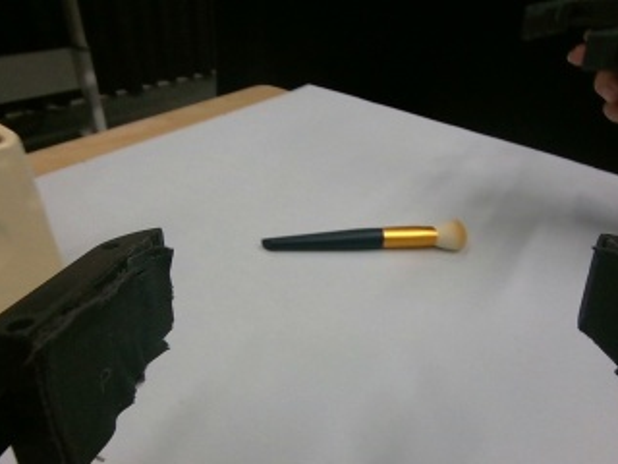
nearest to cam (point x=474, y=347|point x=439, y=287): Point x=474, y=347
farther one between point x=273, y=360 and point x=576, y=140: Point x=576, y=140
point x=109, y=397 z-depth: 2.7in
point x=549, y=211 distance to camera: 16.8in
real distance point x=474, y=347 to point x=549, y=211: 9.1in
